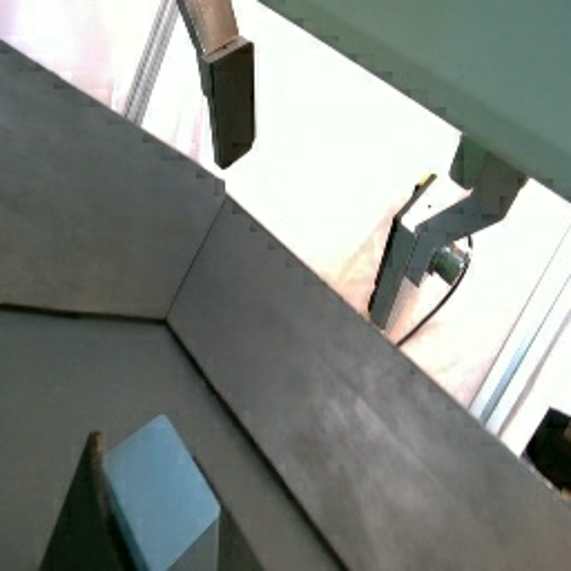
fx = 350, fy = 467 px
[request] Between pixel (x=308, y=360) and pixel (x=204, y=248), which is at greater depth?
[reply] pixel (x=204, y=248)
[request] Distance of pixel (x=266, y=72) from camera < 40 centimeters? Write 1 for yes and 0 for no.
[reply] 0
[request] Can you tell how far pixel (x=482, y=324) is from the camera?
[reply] 48.9 centimeters
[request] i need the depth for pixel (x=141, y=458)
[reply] 15.9 centimeters
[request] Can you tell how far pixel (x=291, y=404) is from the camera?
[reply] 41.7 centimeters
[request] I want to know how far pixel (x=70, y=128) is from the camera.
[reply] 40.2 centimeters
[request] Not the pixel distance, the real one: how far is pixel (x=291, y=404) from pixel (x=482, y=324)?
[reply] 29.0 centimeters
